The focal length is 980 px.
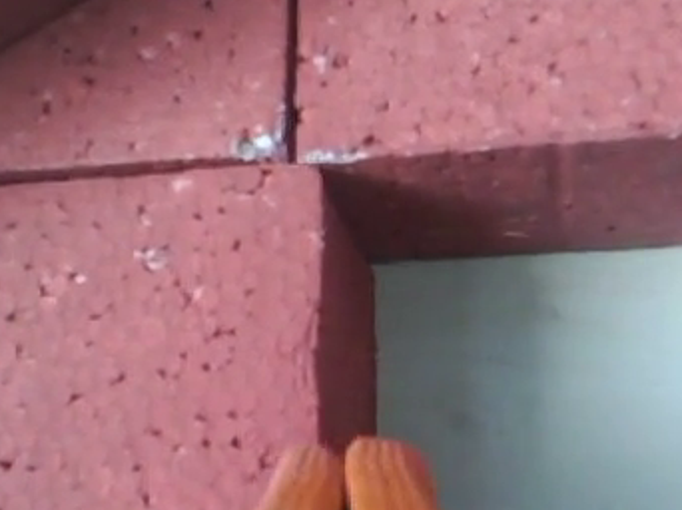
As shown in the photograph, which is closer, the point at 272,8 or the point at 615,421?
the point at 272,8

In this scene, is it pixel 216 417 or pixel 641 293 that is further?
pixel 641 293

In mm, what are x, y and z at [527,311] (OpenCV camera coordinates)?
(33, 10, 175)

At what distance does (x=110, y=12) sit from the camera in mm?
149

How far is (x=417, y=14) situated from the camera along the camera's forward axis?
0.140 m

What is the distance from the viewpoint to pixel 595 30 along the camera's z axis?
13.4 cm

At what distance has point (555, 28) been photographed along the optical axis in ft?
0.445

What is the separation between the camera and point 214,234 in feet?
0.448

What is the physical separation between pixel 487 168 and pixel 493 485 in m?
0.059

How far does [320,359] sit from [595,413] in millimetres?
61

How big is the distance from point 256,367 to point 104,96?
4.7 cm

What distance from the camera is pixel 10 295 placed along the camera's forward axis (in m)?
0.140

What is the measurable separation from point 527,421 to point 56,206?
0.086m

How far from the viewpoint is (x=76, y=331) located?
0.137 metres

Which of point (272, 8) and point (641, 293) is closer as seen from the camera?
point (272, 8)

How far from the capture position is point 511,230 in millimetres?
164

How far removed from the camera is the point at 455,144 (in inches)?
5.26

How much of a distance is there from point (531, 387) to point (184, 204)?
71 mm

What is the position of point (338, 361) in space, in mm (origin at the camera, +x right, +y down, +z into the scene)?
(0, 15, 142)

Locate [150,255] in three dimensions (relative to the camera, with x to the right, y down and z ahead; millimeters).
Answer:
(-27, 0, 138)

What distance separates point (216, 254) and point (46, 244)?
0.025 metres
